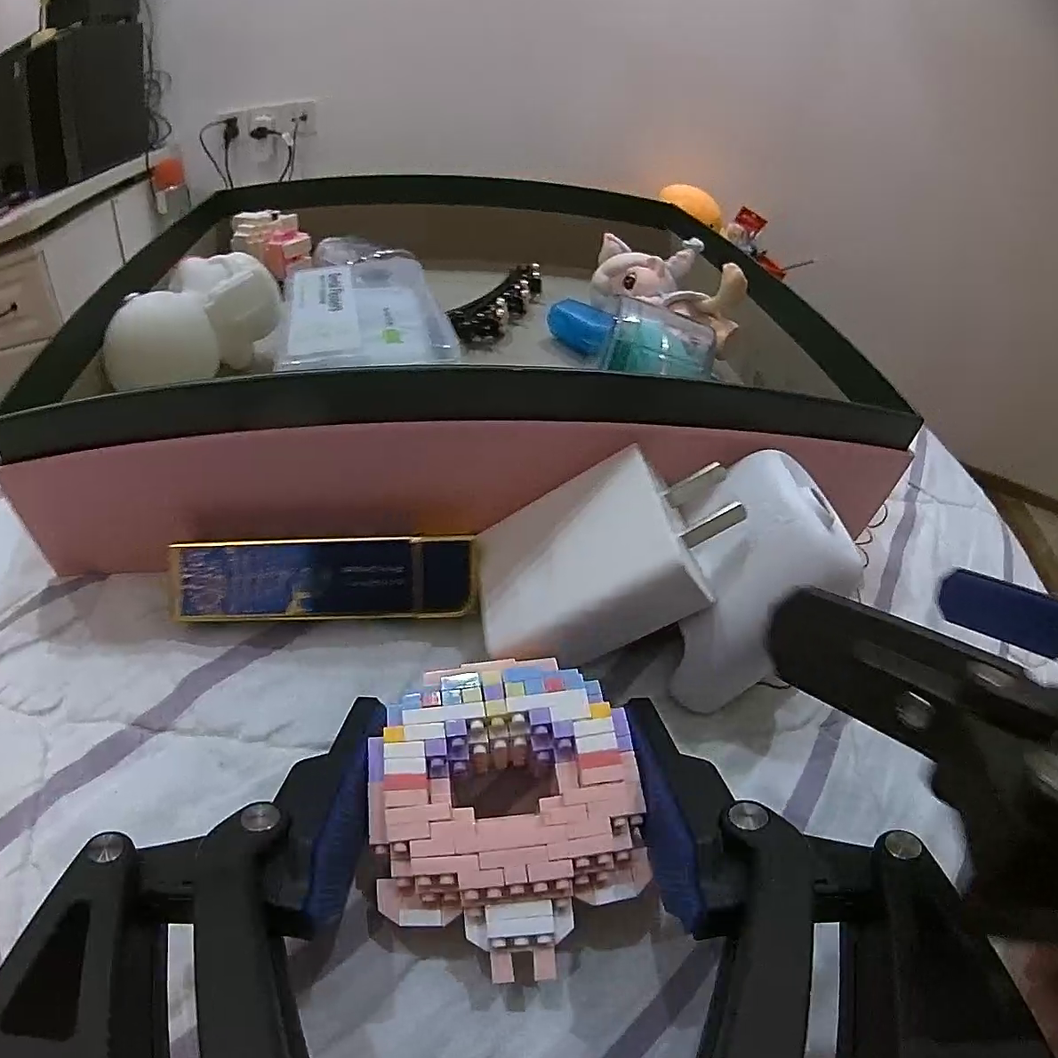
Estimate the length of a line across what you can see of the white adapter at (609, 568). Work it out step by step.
Actual size ≈ 4.0 cm
Opposite edges: (568, 482), (642, 636)
Size in pixels = √((642 − 568)² + (636 − 482)²) = 171 px
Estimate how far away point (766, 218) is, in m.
1.02
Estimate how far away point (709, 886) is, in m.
0.07
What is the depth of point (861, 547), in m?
0.17
